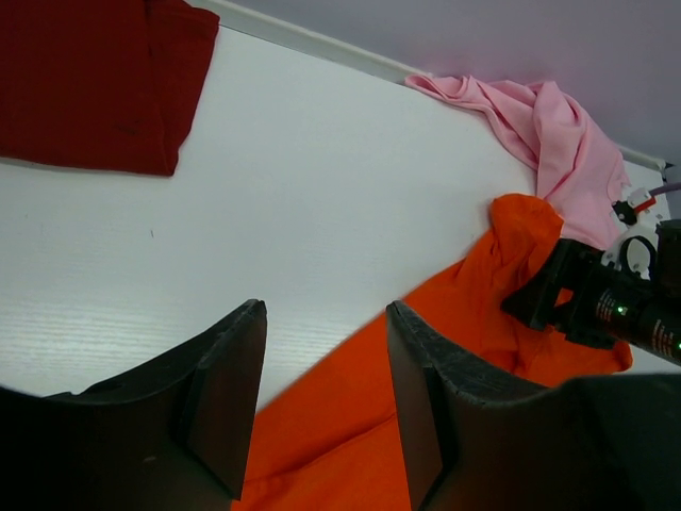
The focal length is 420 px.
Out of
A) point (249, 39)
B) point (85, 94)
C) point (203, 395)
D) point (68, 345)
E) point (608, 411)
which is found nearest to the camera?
point (608, 411)

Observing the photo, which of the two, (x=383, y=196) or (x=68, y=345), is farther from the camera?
(x=383, y=196)

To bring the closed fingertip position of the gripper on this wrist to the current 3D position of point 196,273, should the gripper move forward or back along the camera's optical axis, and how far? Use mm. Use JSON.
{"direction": "forward", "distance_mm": 226}

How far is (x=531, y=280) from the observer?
460mm

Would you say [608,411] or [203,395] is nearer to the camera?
[608,411]

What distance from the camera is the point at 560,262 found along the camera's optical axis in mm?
419

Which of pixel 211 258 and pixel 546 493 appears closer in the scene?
pixel 546 493

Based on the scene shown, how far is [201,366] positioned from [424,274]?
0.408 meters

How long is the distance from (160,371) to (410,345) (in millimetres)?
56

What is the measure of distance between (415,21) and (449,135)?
14.2 cm

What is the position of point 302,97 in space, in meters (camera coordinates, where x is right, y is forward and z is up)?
(-0.046, 0.465, 0.184)

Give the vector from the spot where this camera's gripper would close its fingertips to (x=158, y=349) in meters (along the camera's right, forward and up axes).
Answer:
(-0.151, 0.199, -0.058)

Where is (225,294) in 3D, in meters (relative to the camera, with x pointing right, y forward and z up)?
(-0.109, 0.382, -0.030)

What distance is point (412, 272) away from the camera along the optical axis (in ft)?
1.544

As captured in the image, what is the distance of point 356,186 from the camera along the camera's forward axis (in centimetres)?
46.7

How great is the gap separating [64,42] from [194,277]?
22.6cm

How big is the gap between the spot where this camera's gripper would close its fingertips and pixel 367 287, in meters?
0.295

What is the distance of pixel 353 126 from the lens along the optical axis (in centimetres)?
48.5

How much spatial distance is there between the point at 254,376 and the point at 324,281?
29.4 centimetres

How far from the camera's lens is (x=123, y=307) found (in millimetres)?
345

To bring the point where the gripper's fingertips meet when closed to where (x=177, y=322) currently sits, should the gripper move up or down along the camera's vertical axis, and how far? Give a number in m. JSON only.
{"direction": "down", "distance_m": 0.036}

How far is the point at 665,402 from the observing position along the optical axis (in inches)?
1.31

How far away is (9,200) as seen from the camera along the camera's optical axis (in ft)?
1.081

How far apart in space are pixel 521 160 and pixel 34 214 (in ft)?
1.882

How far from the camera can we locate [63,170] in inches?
13.78

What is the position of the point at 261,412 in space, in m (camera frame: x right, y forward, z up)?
(-0.073, 0.370, -0.135)

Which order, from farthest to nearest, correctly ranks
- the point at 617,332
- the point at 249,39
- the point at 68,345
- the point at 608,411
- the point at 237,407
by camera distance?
1. the point at 249,39
2. the point at 617,332
3. the point at 68,345
4. the point at 237,407
5. the point at 608,411
